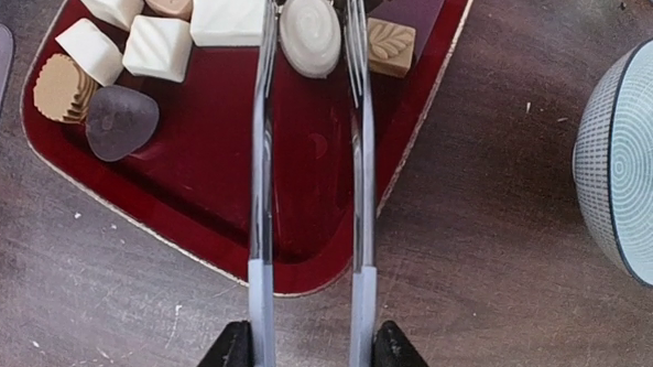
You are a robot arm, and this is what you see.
Measured horizontally, which side edge of the photo is a longer distance from the red tray near (202, 174): right or left? -> right
If the two vertical halves of the frame changed places, would the part of the red tray near (202, 174) be found to the left of the centre line? -> no
